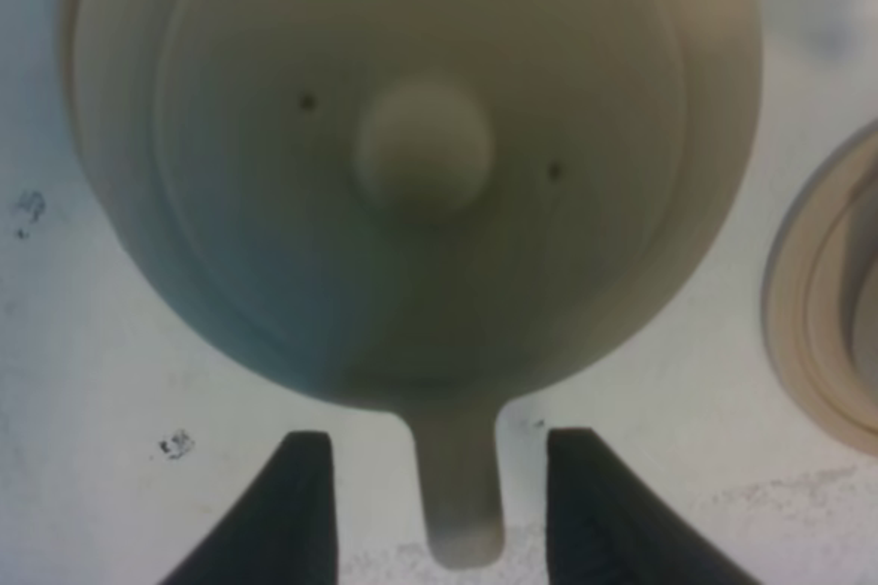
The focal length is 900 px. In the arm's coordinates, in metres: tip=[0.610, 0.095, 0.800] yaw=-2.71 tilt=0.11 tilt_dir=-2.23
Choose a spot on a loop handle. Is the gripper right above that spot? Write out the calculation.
Loop handle: pixel (457, 503)
Where the gripper would land: (433, 453)
Offset right in the image ≈ 0.002 m
Offset up in the image ≈ -0.003 m
Image right, in the arm's axes = (cos(yaw), sin(yaw)) = (cos(-2.71), sin(-2.71)) = (-0.908, -0.418)
Image up, in the arm's axes = (-sin(yaw), cos(yaw)) = (0.418, -0.908)
Move = offset right × image right + offset up × image up = 0.002 × (-0.908, -0.418) + (-0.003) × (0.418, -0.908) = (-0.003, 0.002) m
Goal = tip + move = (0.610, 0.095) + (-0.003, 0.002) = (0.607, 0.097) m
Distance to move = √((-0.003)² + 0.002²) = 0.004 m
Lined up (within 0.02 m)? 0.004 < 0.02, so yes
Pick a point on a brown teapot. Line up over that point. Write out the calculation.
Brown teapot: pixel (423, 152)
Where the gripper would land: (433, 453)
Offset right in the image ≈ -0.003 m
Offset up in the image ≈ 0.046 m
Image right, in the arm's axes = (cos(yaw), sin(yaw)) = (cos(-2.71), sin(-2.71)) = (-0.908, -0.418)
Image up, in the arm's axes = (-sin(yaw), cos(yaw)) = (0.418, -0.908)
Move = offset right × image right + offset up × image up = -0.003 × (-0.908, -0.418) + 0.046 × (0.418, -0.908) = (0.022, -0.041) m
Goal = tip + move = (0.610, 0.095) + (0.022, -0.041) = (0.632, 0.054) m
Distance to move = √(0.022² + (-0.041)²) = 0.047 m
Lined up already (within 0.02 m)? 0.047 ≥ 0.02, so no
